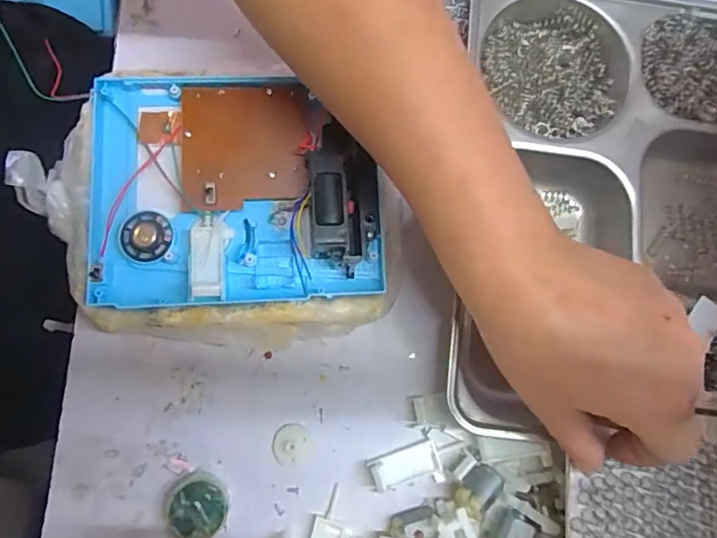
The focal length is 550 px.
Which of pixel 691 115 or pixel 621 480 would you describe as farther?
pixel 691 115

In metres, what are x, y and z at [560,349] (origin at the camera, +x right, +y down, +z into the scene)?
(0.083, 0.032, 0.237)

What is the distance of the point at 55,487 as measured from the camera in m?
0.313

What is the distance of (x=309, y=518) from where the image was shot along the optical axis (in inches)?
13.00

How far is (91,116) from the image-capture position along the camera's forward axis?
0.307m

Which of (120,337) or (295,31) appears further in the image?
(120,337)

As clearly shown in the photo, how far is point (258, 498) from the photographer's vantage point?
0.329 m

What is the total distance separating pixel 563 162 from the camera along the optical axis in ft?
1.125

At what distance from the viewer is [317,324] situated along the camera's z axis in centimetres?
31.4

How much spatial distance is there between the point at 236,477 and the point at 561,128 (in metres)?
0.292

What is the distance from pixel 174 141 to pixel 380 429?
0.211 metres

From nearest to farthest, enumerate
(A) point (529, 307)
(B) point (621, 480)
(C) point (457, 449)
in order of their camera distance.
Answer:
(A) point (529, 307)
(B) point (621, 480)
(C) point (457, 449)

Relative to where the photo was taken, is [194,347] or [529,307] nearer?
[529,307]

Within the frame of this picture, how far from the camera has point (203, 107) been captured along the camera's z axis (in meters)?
0.312

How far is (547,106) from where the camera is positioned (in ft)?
1.171

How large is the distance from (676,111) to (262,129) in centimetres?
26.1

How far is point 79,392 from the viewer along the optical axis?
0.322 meters

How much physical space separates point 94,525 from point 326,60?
0.281 m

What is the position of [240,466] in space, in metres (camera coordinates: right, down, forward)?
(-0.070, 0.114, 0.329)

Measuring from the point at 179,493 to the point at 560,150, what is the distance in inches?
11.78

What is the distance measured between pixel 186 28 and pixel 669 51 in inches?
12.54

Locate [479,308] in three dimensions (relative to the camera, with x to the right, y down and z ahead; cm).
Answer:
(5.2, 1.6, 24.6)

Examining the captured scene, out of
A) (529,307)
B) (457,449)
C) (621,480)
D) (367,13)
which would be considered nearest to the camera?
(367,13)
